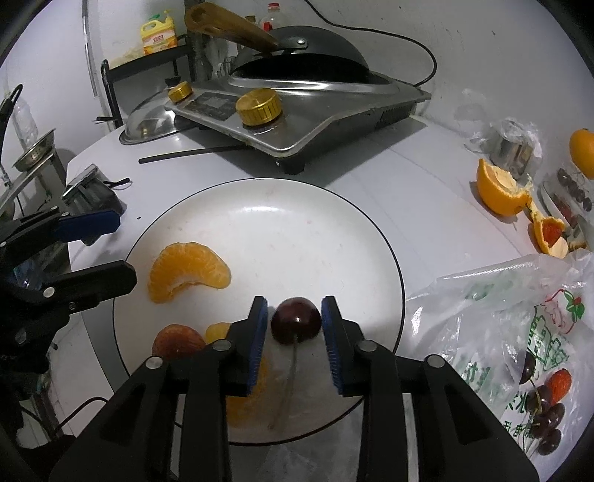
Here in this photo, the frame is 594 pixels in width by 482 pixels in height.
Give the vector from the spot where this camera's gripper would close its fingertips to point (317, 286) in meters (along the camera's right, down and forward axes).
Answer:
(0.015, -0.007, 0.021)

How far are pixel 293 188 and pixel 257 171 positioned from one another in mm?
88

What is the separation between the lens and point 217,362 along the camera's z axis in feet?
0.221

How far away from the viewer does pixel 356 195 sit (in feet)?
0.734

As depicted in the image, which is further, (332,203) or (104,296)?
(332,203)

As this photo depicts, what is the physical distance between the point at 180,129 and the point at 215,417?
45.8 cm

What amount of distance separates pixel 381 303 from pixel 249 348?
0.081 m

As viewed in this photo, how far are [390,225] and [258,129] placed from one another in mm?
147

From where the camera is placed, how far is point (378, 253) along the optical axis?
141mm

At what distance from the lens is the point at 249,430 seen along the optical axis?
0.079 metres

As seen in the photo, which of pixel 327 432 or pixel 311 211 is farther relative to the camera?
pixel 311 211

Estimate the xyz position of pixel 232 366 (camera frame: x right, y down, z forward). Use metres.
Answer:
(-0.022, 0.044, 0.070)

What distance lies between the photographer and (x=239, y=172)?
25.1 cm

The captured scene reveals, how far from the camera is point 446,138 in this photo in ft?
1.186

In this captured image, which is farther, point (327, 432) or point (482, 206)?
point (482, 206)

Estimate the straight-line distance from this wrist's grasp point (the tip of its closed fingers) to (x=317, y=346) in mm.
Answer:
28

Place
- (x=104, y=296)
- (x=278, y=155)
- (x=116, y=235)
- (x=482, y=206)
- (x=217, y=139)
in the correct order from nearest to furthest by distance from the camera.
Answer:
(x=104, y=296)
(x=278, y=155)
(x=116, y=235)
(x=482, y=206)
(x=217, y=139)

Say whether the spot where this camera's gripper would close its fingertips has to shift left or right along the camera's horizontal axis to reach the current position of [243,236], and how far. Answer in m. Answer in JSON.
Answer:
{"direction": "left", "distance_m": 0.040}

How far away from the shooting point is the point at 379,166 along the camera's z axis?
0.262 meters

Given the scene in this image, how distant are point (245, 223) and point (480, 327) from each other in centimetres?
20.5

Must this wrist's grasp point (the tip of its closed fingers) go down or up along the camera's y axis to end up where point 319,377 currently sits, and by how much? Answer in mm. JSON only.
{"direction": "down", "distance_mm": 37}

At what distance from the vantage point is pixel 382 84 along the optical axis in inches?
10.19

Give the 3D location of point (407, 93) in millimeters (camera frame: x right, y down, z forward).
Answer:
(176, -231, 268)

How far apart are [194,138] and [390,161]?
1.003ft

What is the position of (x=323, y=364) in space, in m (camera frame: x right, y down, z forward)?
(0.017, 0.069, 0.115)

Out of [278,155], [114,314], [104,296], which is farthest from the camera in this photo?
[278,155]

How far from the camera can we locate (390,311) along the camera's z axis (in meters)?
0.115
